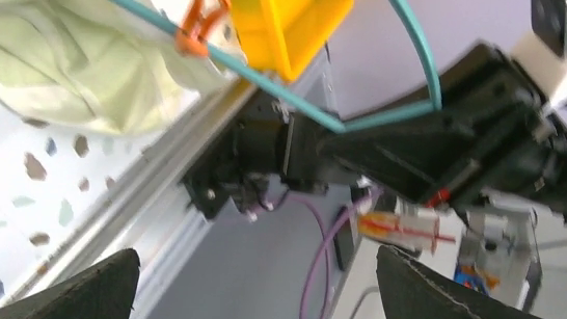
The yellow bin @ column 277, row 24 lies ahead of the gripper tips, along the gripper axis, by 0.330m.
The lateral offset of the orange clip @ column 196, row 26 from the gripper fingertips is 0.035m to the left.
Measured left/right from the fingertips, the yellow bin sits 0.007m to the right.
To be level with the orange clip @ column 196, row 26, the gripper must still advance 0.123m.
